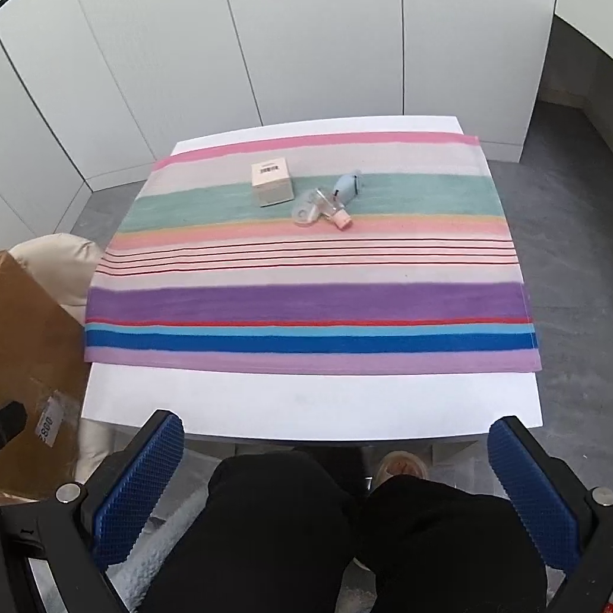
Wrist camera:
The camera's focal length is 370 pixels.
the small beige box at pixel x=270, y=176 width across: 5.2 cm.
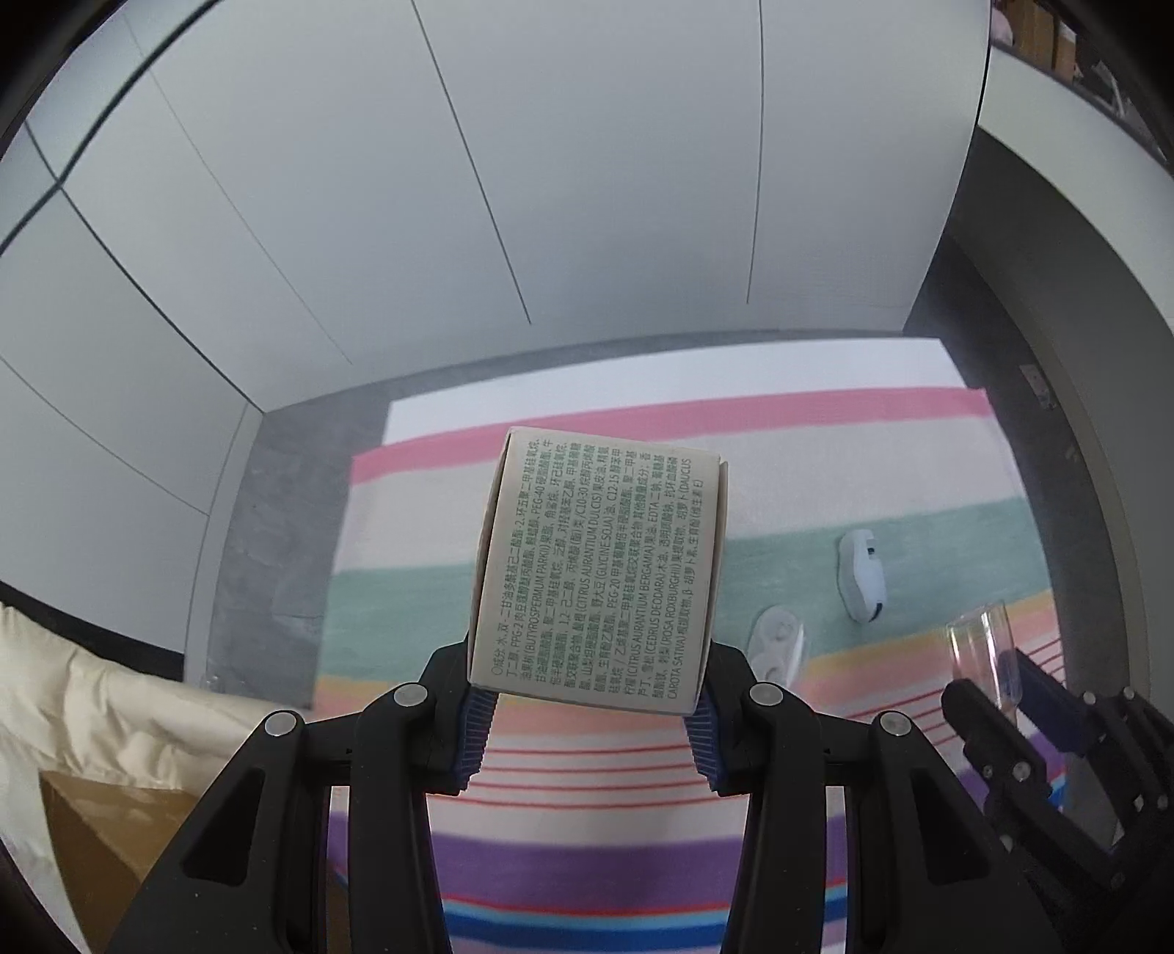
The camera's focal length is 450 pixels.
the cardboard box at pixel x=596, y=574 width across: 4.6 cm.
